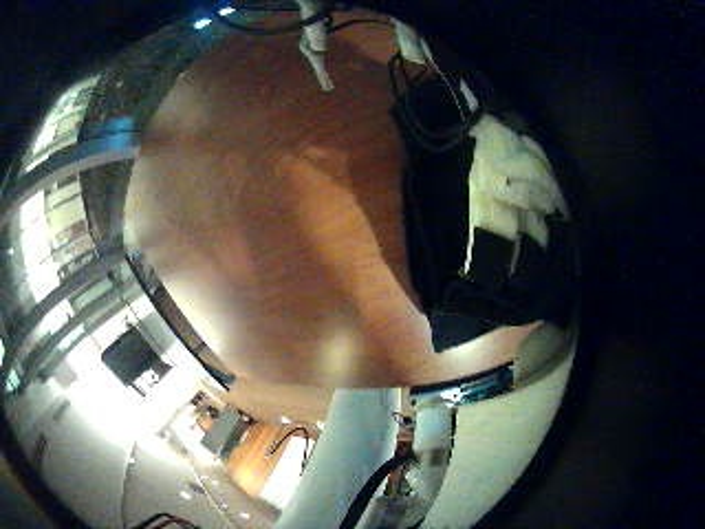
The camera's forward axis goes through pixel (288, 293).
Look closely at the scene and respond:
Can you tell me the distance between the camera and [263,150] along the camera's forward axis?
0.13m

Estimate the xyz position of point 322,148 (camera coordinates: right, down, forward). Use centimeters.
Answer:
(3.1, -12.4, 11.0)

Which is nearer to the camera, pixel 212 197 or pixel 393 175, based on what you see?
pixel 393 175

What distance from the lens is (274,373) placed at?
352 mm

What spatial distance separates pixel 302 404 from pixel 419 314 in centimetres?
272.5

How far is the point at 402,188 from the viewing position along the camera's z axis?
0.334ft

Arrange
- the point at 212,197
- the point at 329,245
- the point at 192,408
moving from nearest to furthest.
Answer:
the point at 329,245
the point at 212,197
the point at 192,408

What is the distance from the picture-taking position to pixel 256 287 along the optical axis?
0.23 m

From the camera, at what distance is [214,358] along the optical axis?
2394 mm

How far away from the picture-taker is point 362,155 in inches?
3.99

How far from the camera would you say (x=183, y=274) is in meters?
0.30

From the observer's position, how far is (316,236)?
0.517 feet

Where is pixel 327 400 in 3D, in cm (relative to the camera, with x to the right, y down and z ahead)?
(51.6, 137.1, 185.4)

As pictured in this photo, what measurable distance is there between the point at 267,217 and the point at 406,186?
0.446 feet

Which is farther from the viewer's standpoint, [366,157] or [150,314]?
[150,314]

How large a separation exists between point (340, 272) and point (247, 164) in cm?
15.1

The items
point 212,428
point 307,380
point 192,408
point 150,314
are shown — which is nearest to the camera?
point 307,380

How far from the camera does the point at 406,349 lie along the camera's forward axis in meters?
0.18

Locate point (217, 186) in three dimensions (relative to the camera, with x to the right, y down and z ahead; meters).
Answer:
(-0.085, -0.131, 0.170)

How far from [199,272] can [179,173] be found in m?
0.17

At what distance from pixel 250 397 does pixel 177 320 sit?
2.31 m

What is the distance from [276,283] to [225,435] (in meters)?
6.17
